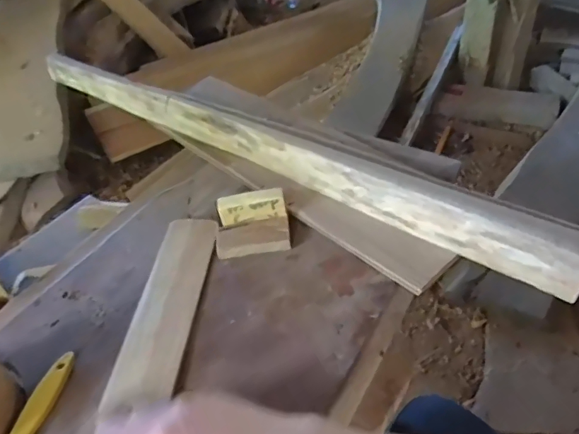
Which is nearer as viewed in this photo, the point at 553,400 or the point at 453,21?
the point at 553,400

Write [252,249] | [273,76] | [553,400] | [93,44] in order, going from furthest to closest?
[273,76] > [93,44] > [553,400] > [252,249]

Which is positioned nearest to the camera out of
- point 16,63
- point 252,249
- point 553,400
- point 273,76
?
point 252,249

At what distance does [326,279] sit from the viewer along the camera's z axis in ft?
1.69

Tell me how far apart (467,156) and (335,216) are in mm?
1358

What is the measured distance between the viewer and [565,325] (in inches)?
47.79

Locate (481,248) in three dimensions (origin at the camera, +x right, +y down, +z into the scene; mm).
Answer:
(192, 32, 478)

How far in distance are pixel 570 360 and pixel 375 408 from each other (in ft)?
2.88

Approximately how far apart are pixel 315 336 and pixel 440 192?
7.84 inches

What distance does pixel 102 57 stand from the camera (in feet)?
7.22

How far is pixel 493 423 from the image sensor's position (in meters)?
1.09

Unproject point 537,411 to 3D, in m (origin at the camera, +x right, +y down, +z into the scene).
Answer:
(0.566, 0.444, 1.079)

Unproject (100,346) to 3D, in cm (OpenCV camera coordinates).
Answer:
(-18.6, 12.8, 49.3)

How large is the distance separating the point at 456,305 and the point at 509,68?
3.942 feet

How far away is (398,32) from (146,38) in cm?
113.2

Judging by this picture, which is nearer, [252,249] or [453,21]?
[252,249]

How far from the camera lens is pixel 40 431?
1.432ft

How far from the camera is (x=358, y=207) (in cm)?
56.0

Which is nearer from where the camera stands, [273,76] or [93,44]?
[93,44]

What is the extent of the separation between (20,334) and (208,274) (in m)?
0.20

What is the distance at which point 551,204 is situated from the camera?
1.49 metres

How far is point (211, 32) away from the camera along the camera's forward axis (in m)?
2.61

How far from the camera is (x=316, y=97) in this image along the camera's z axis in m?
1.98
